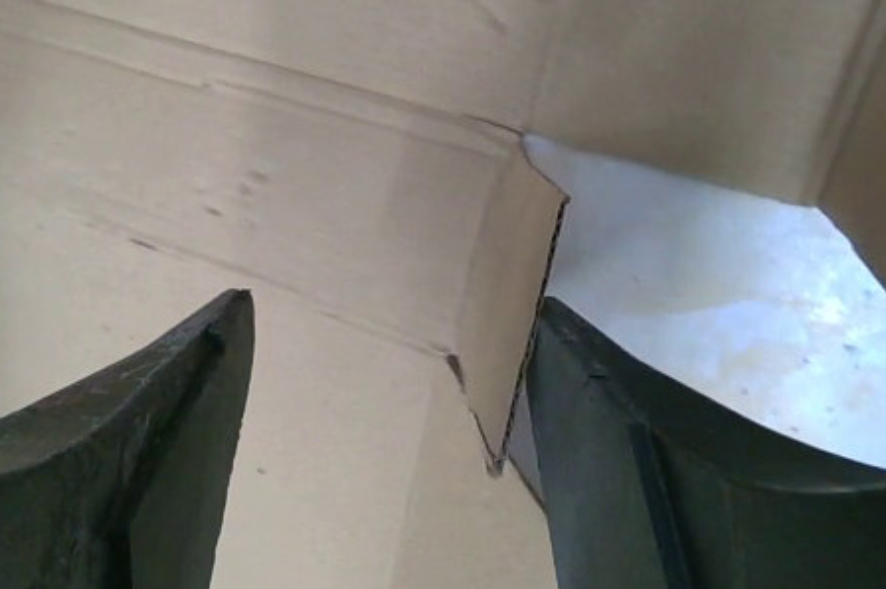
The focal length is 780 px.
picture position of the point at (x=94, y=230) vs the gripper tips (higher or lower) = Higher.
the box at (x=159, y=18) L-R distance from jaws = 60 millimetres left.
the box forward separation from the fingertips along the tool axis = 93 millimetres.
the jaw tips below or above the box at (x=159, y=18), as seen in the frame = Below.
